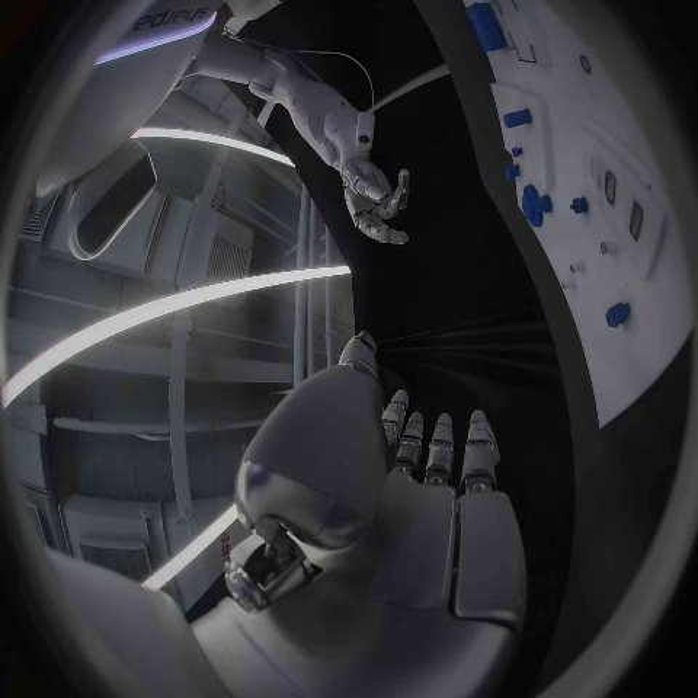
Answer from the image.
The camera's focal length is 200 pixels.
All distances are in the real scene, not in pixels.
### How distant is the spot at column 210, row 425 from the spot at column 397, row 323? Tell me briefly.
Approximately 1.85 m.

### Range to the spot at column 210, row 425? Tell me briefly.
Somewhere near 1.58 m.

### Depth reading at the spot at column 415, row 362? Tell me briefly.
Maybe 1.10 m.

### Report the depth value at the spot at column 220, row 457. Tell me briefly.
1.68 m.

